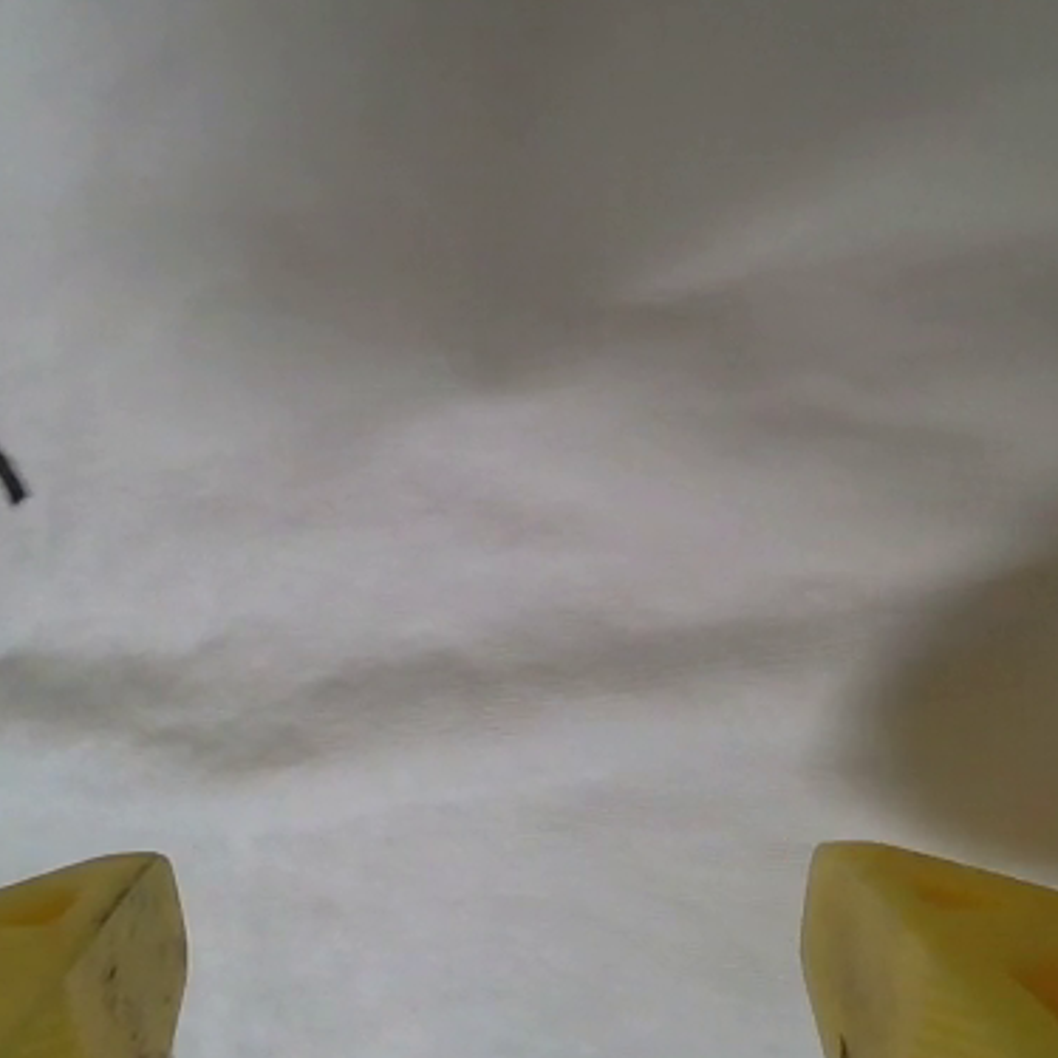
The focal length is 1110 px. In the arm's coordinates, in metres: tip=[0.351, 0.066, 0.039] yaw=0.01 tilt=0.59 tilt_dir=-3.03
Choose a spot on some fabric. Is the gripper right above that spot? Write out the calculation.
Fabric: at (657, 338)
Spot straight below the gripper: (628, 729)
Gap right in the picture ≈ 0.001 m
Gap up in the picture ≈ 0.043 m
Picture right, in the arm's axes = (cos(yaw), sin(yaw)) = (cos(0.01), sin(0.01)) = (1.000, 0.010)
Picture up, in the arm's axes = (-sin(yaw), cos(yaw)) = (-0.010, 1.000)
Move = gap right × picture right + gap up × picture up = 0.001 × (1.000, 0.010) + 0.043 × (-0.010, 1.000) = (0.001, 0.043) m
Target = tip + move = (0.351, 0.066) + (0.001, 0.043) = (0.352, 0.109) m
Distance to move = √(0.001² + 0.043²) = 0.043 m
Lined up (within 0.02 m)? 0.043 ≥ 0.02, so no
